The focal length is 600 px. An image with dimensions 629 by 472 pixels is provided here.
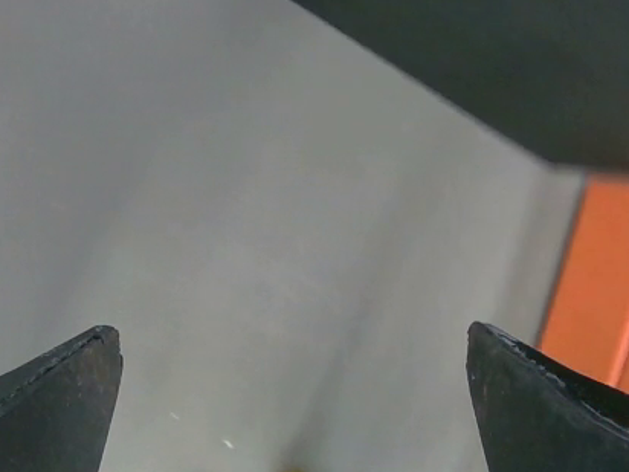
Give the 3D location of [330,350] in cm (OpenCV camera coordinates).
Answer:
(1.0, 7.8, 40.3)

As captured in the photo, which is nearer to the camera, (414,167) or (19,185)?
(19,185)

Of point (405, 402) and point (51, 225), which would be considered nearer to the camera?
point (51, 225)

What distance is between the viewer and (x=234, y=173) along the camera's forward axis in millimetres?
354

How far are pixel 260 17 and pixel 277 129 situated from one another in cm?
6.3

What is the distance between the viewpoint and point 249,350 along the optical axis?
37.8cm

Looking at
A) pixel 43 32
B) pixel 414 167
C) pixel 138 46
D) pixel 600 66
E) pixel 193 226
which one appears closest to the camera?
pixel 600 66

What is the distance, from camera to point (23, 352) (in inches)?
12.61

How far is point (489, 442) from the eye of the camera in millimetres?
130

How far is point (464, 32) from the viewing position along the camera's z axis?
0.29 m

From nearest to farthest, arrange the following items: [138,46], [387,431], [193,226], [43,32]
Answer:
[43,32] < [138,46] < [193,226] < [387,431]

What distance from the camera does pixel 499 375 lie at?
0.402 ft

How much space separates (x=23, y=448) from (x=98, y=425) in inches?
1.42

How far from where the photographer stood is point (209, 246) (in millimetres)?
355

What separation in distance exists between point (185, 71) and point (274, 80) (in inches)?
2.07

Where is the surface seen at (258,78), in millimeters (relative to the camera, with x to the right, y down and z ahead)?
(-33, -91, 350)

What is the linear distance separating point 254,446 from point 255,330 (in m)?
0.08

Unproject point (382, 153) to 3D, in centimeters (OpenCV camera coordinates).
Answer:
(4.4, -5.3, 39.3)

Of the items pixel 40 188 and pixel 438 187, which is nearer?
pixel 40 188

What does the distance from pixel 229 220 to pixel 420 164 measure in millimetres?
137

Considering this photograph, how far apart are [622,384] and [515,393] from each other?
34.6 centimetres

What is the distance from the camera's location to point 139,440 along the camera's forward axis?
357 millimetres

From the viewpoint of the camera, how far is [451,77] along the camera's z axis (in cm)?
35.9
